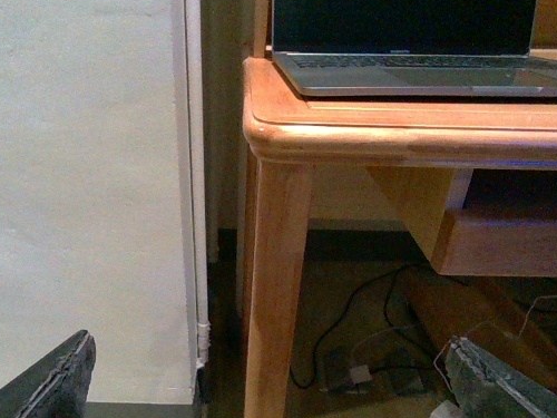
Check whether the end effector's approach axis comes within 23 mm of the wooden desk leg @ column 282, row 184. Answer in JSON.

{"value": false}

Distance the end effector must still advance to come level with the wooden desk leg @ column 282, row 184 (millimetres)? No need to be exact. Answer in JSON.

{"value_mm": 223}

